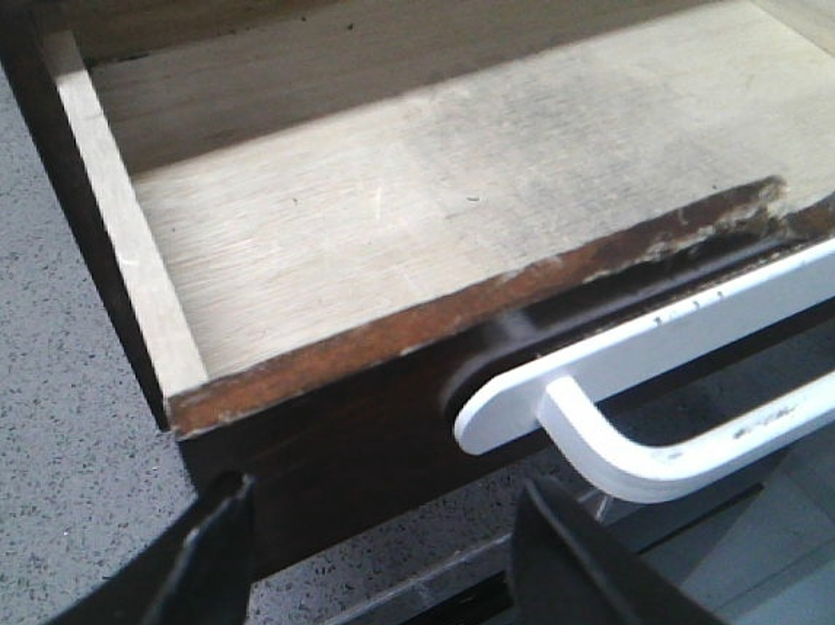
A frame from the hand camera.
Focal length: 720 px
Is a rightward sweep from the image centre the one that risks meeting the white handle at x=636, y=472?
Yes
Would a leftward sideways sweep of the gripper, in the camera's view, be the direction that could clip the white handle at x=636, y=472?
No
